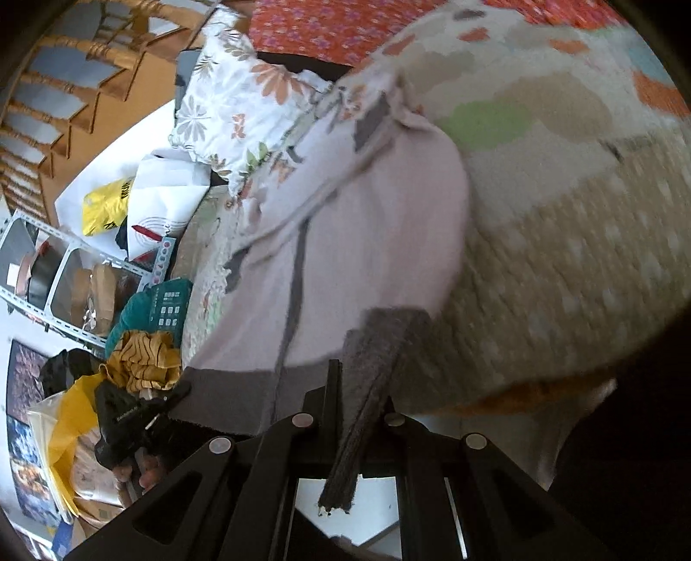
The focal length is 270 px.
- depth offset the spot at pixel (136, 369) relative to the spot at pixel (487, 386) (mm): 464
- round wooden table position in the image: not in the image
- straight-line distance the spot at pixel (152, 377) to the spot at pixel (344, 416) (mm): 764
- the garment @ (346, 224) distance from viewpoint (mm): 265
